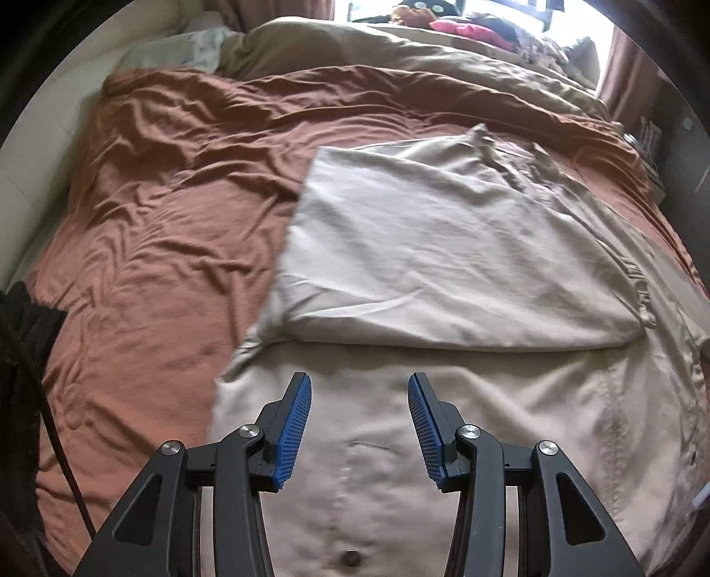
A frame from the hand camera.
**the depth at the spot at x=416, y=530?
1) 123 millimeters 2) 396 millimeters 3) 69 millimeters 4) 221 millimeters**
1)

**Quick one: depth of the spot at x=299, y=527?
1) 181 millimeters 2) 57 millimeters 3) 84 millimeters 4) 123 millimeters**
4)

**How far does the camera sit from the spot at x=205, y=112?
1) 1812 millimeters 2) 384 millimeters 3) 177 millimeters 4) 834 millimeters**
2)

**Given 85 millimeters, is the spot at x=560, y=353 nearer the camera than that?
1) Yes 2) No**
2)

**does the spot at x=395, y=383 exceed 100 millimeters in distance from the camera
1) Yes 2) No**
1)

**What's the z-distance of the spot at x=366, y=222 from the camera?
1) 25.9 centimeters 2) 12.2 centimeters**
1)

